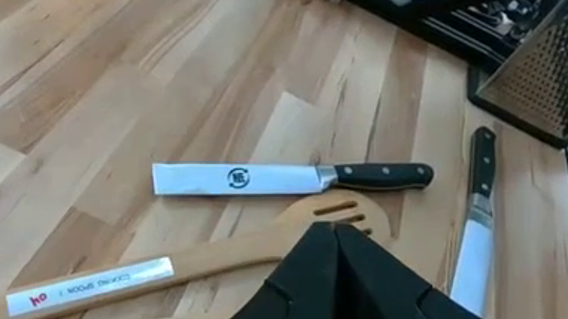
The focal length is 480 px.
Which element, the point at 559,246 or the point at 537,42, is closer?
the point at 559,246

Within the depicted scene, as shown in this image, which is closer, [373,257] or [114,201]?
[373,257]

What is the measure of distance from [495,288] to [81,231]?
31.3 cm

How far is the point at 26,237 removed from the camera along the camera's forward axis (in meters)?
0.28

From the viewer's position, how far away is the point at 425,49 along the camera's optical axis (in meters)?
0.58

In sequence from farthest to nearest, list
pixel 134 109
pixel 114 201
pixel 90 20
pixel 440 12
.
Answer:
pixel 440 12 → pixel 90 20 → pixel 134 109 → pixel 114 201

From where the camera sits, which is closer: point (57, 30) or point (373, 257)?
point (373, 257)

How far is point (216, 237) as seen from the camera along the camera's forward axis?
32.8 cm

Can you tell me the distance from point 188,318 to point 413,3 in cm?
45.7

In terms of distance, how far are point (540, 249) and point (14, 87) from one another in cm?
45.3

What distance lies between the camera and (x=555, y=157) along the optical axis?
53.3 cm

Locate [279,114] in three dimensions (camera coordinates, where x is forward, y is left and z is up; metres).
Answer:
(0.423, 0.004, 0.039)

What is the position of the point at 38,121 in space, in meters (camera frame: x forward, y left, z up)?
(0.336, 0.172, 0.026)

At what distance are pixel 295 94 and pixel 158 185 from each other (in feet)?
0.56

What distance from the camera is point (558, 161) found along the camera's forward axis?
529mm

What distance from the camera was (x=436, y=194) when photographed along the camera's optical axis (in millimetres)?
428

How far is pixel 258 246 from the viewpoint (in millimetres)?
328

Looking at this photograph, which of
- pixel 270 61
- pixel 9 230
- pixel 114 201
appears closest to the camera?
pixel 9 230

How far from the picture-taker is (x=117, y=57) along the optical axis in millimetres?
399

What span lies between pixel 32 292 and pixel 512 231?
15.10 inches

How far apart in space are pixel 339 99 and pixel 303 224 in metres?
0.16

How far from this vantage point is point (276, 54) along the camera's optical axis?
47.3 centimetres

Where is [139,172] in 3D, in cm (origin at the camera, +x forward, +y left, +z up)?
(33.8, 10.1, -0.9)
